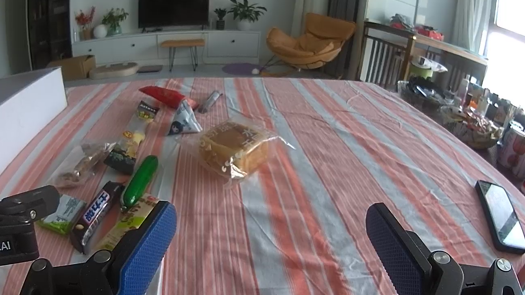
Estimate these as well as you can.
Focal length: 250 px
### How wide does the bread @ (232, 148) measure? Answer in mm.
87 millimetres.

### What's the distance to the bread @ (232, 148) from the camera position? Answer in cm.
28.6 centimetres.

